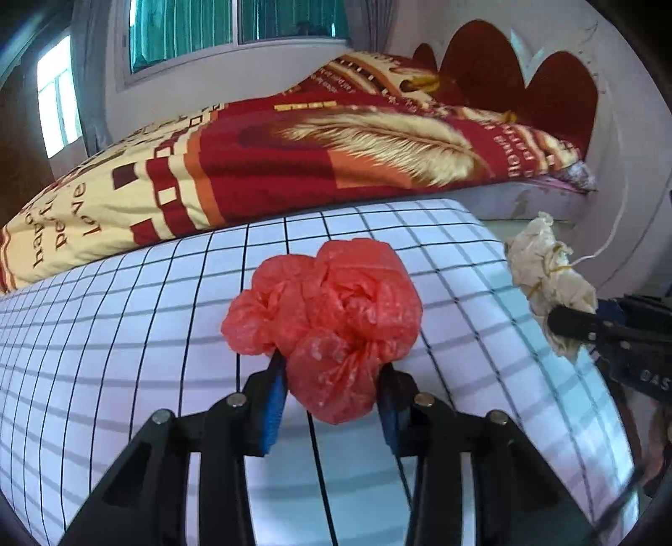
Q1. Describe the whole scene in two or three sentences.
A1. A black gripper reaches over a white surface with a dark grid pattern, with a crumpled red plastic bag between its jaws. Behind it is a bed with a red and cream patterned cover and a scalloped reddish-brown headboard, below a window with green curtains. At the right, part of another black gripper is near a crumpled cream-coloured item.

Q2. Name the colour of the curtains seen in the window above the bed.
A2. Green

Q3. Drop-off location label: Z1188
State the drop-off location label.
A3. Z1188

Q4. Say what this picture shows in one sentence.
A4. It shows a gripper's view of a crumpled plastic bag above a grid-patterned surface in a bedroom.

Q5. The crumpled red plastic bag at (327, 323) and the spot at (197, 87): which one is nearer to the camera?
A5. crumpled red plastic bag at (327, 323)

